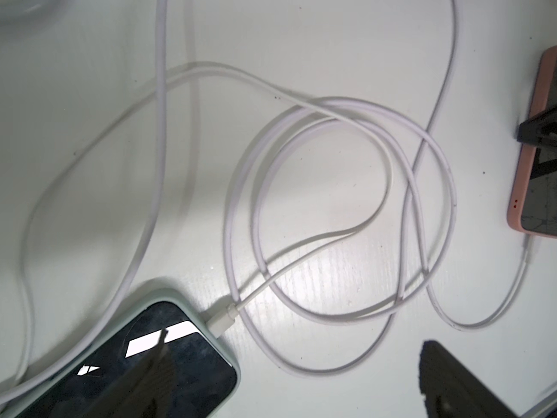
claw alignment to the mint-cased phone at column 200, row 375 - Left 0.054 metres and down 0.065 metres
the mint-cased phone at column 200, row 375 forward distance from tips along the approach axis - 0.037 metres
